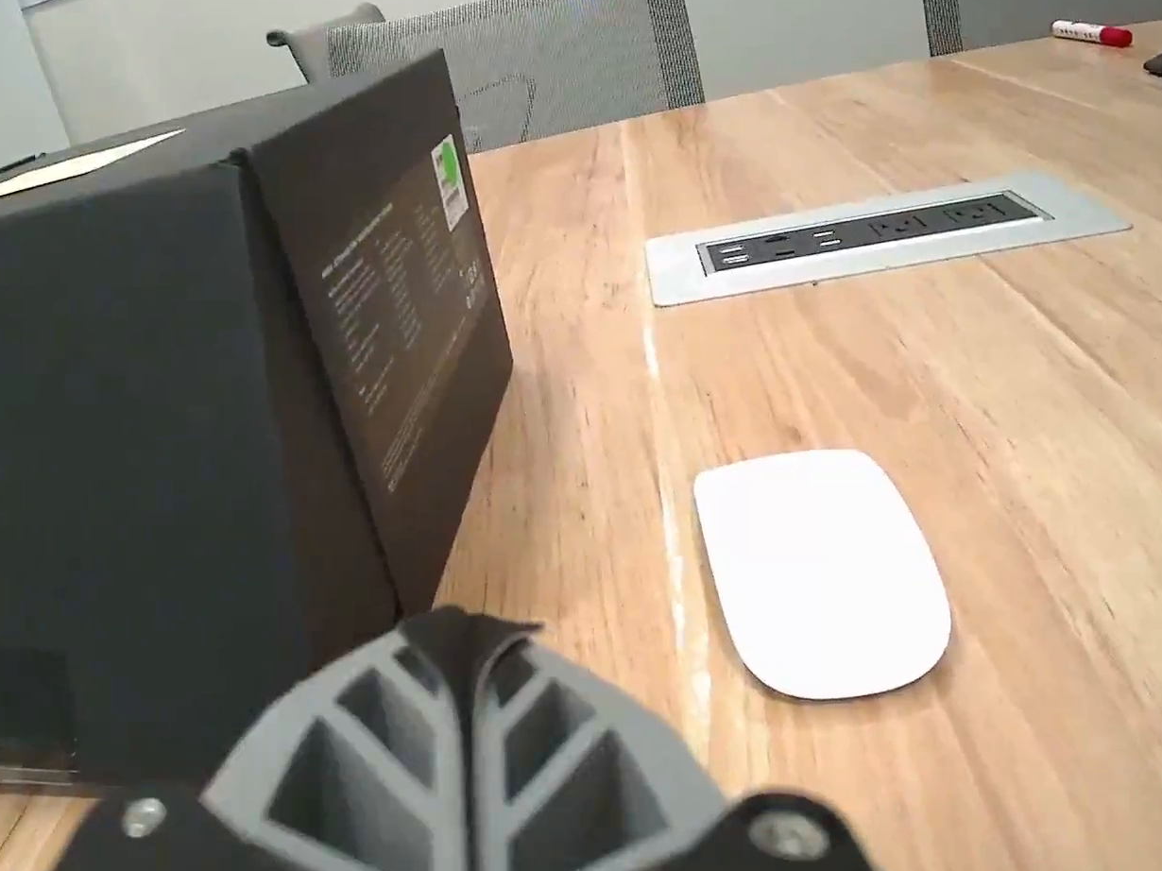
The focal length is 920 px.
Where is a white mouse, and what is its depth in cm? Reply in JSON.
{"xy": [829, 589], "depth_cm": 23.8}
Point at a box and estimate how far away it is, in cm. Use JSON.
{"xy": [225, 387], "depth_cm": 21.7}
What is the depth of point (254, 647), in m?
0.218
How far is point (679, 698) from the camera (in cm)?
23.2
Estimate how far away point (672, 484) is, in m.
0.326
